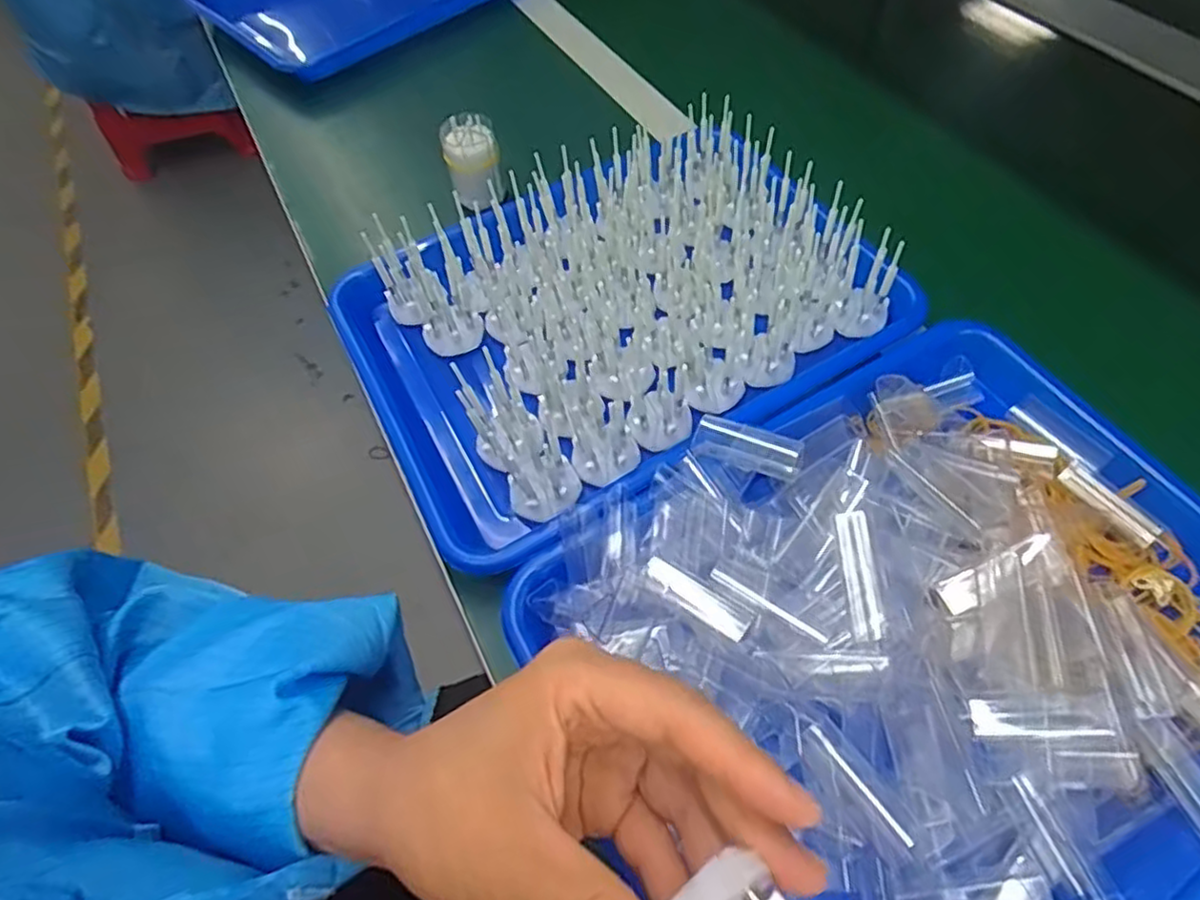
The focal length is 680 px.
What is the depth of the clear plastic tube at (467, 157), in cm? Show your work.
Opposite edges: (457, 113), (488, 206)
True size ≈ 7.5 cm
Size in pixels = √((488 − 457)² + (206 − 113)²) = 98 px
Distance = focal length × true size ÷ size in pixels = 680 × 7.5 ÷ 98 = 52.0 cm
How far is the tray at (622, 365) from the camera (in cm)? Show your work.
Opposite edges: (427, 520), (904, 242)
True size ≈ 35.4 cm
Size in pixels = √((904 − 427)² + (520 − 242)²) = 552 px
Distance = focal length × true size ÷ size in pixels = 680 × 35.4 ÷ 552 = 43.6 cm
